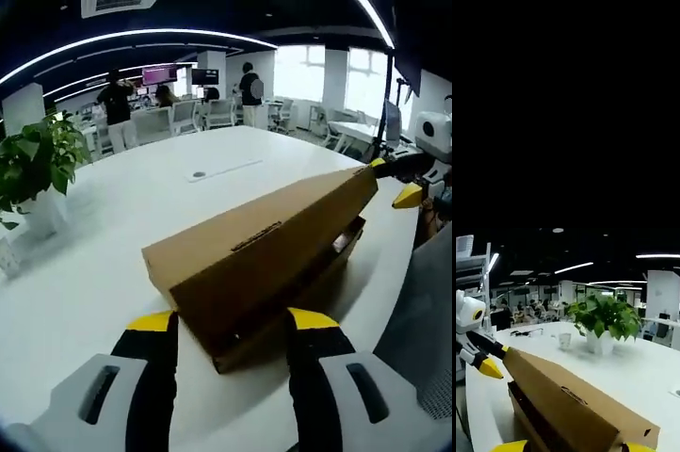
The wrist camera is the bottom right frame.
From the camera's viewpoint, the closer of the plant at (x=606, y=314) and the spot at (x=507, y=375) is the spot at (x=507, y=375).
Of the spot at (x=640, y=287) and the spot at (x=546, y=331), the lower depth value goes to the spot at (x=546, y=331).
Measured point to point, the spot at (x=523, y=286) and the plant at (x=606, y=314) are 627 cm apart.
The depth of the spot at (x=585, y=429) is 11 cm.
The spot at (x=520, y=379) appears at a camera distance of 22 cm.
